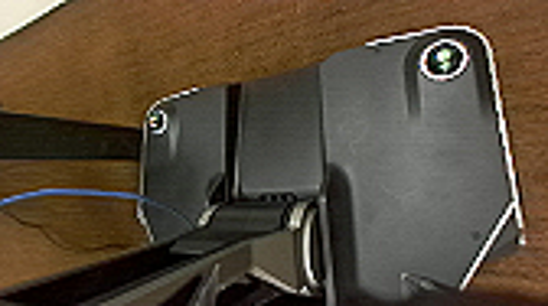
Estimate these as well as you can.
Query: Which is farther out, pixel (x=141, y=203) or pixel (x=96, y=112)? Tell me briefly.
Result: Pixel (x=96, y=112) is further.
Query: Estimate how far from the lens pixel (x=190, y=109) is. A rough figure will do. Tell me briefly.
Result: 60 centimeters.
Query: Depth to pixel (x=184, y=161), please. A rough figure will do. Tell me briefly.
Result: Roughly 59 centimeters.
Query: distance camera pixel (x=298, y=112)
A rough figure will do. Tell me briefly.
Result: Pixel (x=298, y=112) sits about 53 centimeters away.
Query: Can you estimate how far pixel (x=141, y=203) is from pixel (x=190, y=109)? A rough figure will do. Tell me briefly.
Result: Roughly 23 centimeters in a straight line.
Query: What distance separates pixel (x=239, y=170) from the camera? A rough figure will do. Tell me briefly.
Result: It's about 56 centimeters away.
Query: What is the distance between the camera and pixel (x=282, y=157)? A rough figure will do. Tell me briefly.
Result: About 53 centimeters from the camera.
